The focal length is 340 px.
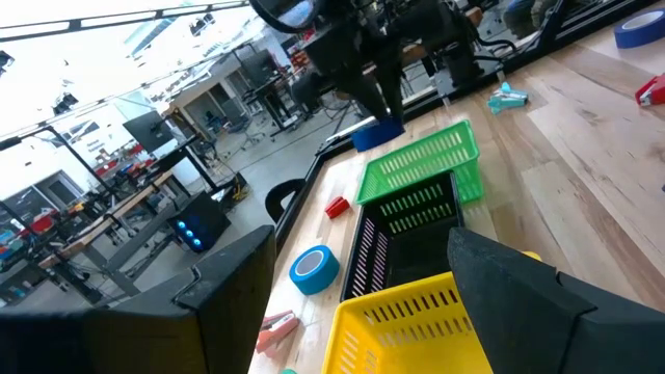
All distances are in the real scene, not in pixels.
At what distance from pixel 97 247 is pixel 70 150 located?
103.3 cm

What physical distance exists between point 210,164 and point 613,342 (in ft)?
15.475

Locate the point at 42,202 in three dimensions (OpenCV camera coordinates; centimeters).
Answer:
(-291.1, 11.9, 330.4)

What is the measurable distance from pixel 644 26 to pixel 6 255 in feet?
14.979

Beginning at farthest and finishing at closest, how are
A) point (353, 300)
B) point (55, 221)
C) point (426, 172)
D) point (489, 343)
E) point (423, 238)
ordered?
point (55, 221) → point (426, 172) → point (423, 238) → point (353, 300) → point (489, 343)

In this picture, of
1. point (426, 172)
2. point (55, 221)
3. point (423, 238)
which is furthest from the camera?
point (55, 221)

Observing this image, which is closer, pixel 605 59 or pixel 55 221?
pixel 605 59

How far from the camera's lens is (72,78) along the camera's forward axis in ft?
12.089

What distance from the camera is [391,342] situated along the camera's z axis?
27.9 centimetres

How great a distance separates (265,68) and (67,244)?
299.3 centimetres

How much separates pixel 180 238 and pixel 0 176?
169.5 cm

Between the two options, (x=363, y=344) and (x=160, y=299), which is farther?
(x=363, y=344)

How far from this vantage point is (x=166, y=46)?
13.717 ft

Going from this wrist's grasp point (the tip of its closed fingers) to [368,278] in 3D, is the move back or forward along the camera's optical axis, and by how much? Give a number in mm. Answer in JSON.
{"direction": "forward", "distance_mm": 220}

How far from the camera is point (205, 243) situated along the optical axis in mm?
3402

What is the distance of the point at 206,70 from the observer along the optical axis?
4.414 metres

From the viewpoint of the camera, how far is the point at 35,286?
330.1cm

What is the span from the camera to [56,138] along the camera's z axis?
3.401 metres

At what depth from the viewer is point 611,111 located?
0.387 meters

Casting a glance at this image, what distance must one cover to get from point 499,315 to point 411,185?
30.9 cm

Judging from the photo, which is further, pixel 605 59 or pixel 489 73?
pixel 489 73

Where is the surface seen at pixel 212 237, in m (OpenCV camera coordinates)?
(-1.262, 0.487, 3.456)

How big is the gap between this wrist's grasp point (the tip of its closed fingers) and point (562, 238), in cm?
25.2

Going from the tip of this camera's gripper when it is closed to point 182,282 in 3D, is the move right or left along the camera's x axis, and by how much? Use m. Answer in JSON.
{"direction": "left", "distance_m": 0.041}

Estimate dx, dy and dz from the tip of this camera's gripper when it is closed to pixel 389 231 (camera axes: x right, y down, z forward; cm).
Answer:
(5.5, 3.1, 30.1)

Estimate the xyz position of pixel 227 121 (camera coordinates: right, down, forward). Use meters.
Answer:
(-1.494, -0.954, 4.640)

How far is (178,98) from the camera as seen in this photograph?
4.312 m
